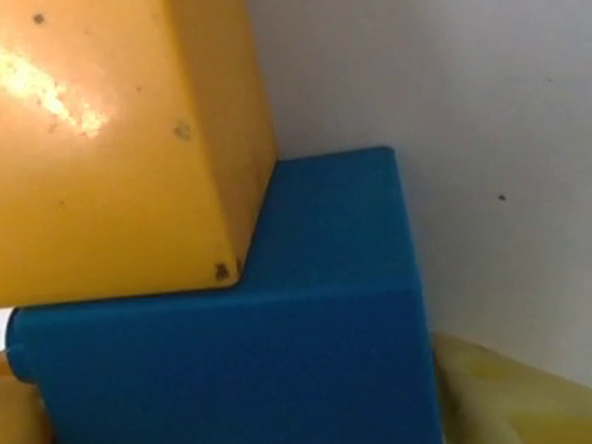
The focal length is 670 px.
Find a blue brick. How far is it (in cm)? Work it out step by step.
Position in the image: (266, 407)
Edges: (41, 394), (427, 341)
Size in the image = sqrt((427 - 41)**2 + (394 - 341)**2) = 390 px
True size ~ 3.9 cm
Depth = focal length * true size / size in the image = 670 * 3.9 / 390 = 6.7 cm
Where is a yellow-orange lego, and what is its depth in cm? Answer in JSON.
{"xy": [34, 19], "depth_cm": 5.4}
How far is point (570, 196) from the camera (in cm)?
8.4
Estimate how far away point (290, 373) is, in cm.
6.3
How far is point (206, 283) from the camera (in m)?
0.061
